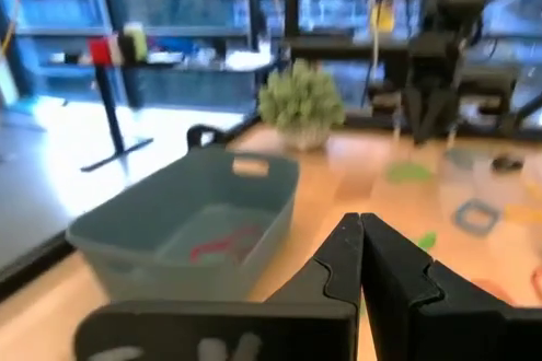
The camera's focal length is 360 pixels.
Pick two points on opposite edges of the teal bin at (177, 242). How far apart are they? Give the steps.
Physical size: about 19.4 cm
Edge pixels: (72, 224), (289, 224)
Size in the image = 289 - 72 = 217 px
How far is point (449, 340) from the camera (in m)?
0.045
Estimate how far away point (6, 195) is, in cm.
222.5
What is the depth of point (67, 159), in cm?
271.2
